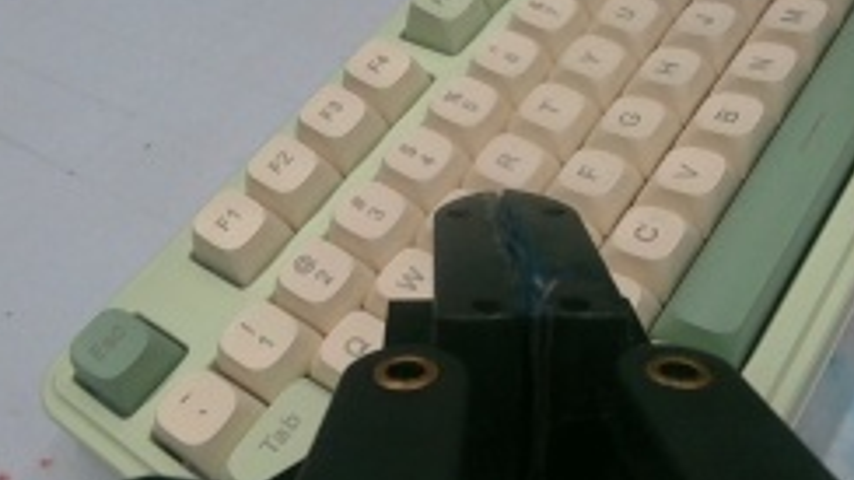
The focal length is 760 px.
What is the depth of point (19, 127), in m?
0.28
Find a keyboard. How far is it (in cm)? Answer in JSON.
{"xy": [684, 54], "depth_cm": 18.4}
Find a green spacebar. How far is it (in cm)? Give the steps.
Position in the image: (722, 299)
Endpoints: (767, 145), (838, 185)
Size in the image = √((838 - 767)² + (185 - 145)²) = 81 px
Physical size ≈ 1.7 cm
Distance = focal length × physical size / size in the image = 760 × 1.7 / 81 = 16.0 cm
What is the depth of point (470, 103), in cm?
18.4
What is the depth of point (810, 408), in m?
0.16
